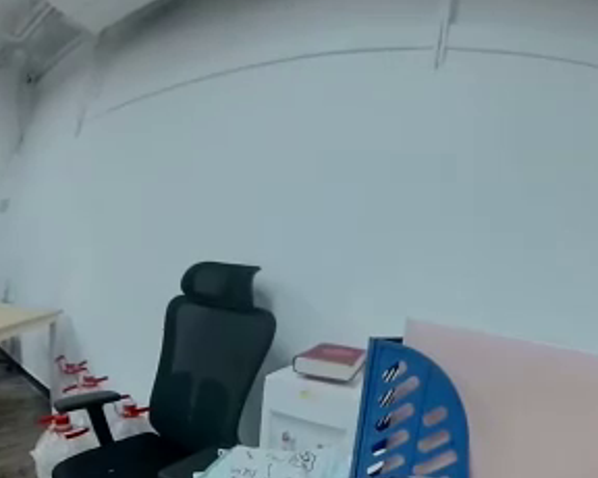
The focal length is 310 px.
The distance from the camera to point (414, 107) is 46.0 in.
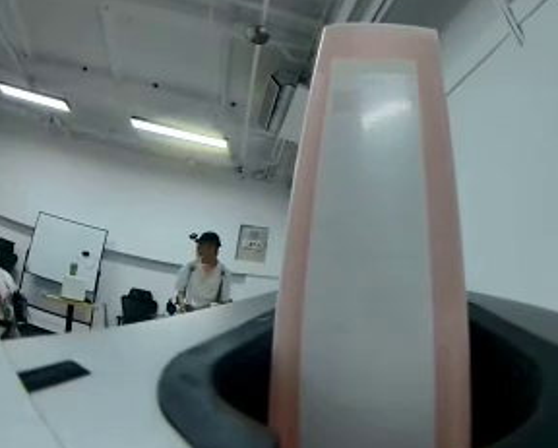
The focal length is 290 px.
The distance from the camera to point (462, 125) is 44.8 in.
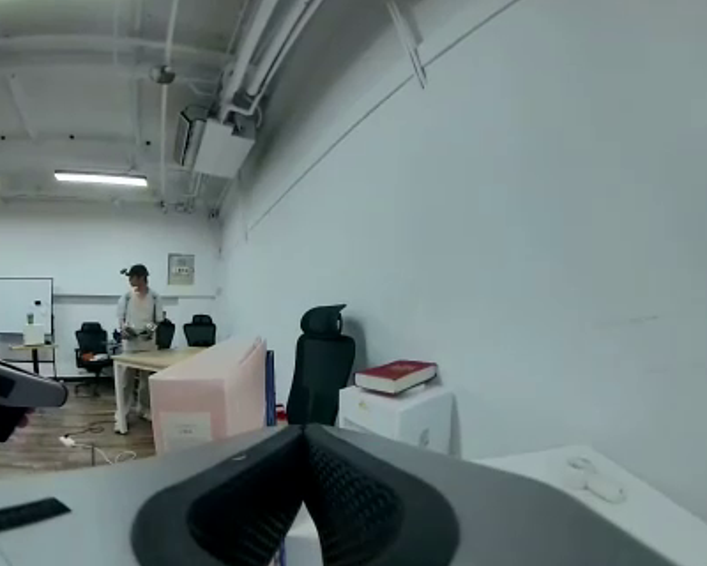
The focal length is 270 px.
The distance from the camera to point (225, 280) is 157.3 in.
